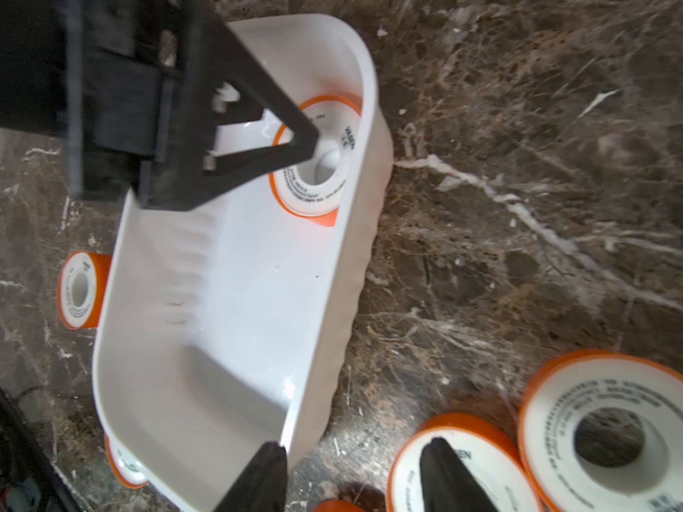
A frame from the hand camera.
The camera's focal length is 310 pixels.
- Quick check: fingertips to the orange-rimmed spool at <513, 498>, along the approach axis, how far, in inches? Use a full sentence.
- The orange-rimmed spool at <513, 498> lies ahead of the gripper tips, along the gripper axis, by 0.9 in.
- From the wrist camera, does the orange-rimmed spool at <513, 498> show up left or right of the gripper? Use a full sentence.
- In this image, the orange-rimmed spool at <513, 498> sits on the gripper's right.
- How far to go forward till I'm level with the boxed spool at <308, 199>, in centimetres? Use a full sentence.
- Moving straight along its axis, the tool tip reaches the level of the boxed spool at <308, 199> after 12.9 cm.
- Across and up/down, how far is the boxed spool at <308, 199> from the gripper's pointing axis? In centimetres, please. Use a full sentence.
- To line the gripper up with the boxed spool at <308, 199> in its own frame, it should move 2.9 cm to the left and 4.2 cm up.
